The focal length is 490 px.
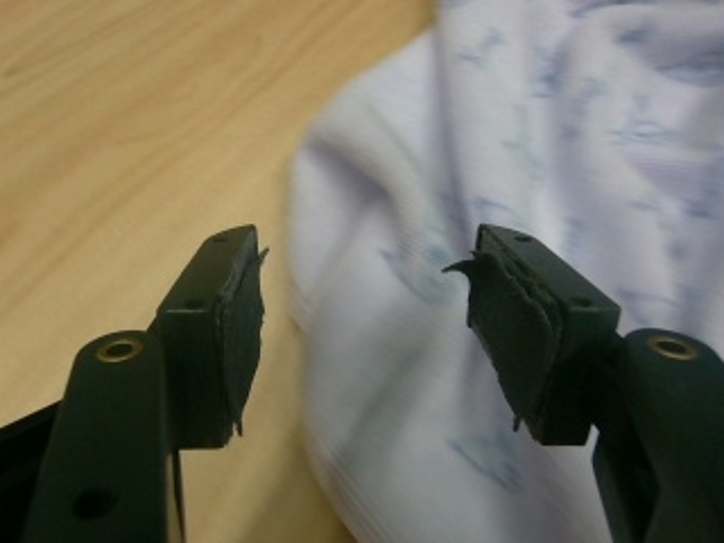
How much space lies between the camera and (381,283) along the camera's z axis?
15.5 centimetres

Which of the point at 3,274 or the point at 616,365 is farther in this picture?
the point at 3,274

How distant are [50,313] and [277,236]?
0.075m

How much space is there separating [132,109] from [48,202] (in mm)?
49

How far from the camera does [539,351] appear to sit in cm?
7.6

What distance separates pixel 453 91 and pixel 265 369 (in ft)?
0.410

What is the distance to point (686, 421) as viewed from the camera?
57mm

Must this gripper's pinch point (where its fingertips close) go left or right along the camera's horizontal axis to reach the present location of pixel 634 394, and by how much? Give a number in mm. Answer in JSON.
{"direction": "right", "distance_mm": 36}

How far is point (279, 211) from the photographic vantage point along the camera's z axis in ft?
0.561

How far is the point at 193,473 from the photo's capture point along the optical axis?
0.130 metres

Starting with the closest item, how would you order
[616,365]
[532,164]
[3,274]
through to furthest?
[616,365]
[3,274]
[532,164]

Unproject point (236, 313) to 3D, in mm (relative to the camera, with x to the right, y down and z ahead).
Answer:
(-22, 7, 84)

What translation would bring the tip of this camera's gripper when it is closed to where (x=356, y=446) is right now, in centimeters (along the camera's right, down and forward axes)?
(0.0, 5.2, 2.6)

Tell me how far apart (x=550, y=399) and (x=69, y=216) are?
161 mm

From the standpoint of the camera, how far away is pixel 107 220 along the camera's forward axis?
0.536ft

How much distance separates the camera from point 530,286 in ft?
0.264

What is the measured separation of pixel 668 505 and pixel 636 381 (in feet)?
0.053

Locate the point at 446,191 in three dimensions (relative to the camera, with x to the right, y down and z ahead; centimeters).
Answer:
(2.8, -2.7, 16.9)

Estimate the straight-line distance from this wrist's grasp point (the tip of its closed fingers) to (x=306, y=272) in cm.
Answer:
5.5

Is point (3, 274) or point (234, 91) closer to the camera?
point (3, 274)

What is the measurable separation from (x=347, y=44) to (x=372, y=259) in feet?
0.358

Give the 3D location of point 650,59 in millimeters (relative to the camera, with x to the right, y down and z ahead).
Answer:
(123, -91, 217)

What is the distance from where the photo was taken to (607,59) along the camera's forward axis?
213 millimetres

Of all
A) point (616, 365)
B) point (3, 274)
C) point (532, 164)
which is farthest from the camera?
point (532, 164)

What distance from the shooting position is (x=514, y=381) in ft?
0.274

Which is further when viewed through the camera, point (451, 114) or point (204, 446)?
point (451, 114)

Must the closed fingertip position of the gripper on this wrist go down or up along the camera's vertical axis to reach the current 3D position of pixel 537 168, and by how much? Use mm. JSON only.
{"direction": "up", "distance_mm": 34}
